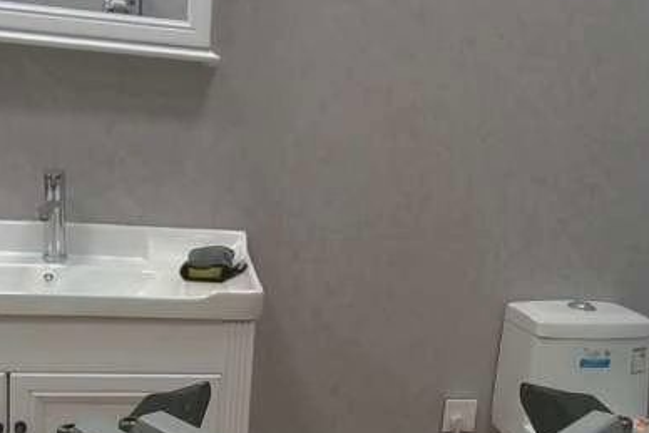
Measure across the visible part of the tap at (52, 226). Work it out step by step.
Physical size ≈ 19.4 cm
Edge pixels: (52, 169), (52, 263)
Size in the image = 263 − 169 = 94 px
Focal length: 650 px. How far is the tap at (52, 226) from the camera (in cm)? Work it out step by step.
Distance = focal length × physical size / size in the image = 650 × 19.4 / 94 = 134.1 cm
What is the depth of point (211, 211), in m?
1.472
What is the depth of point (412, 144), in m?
1.542
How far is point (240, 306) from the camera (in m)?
1.042
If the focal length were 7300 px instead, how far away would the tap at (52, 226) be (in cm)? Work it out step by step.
Distance = focal length × physical size / size in the image = 7300 × 19.4 / 94 = 1506.6 cm
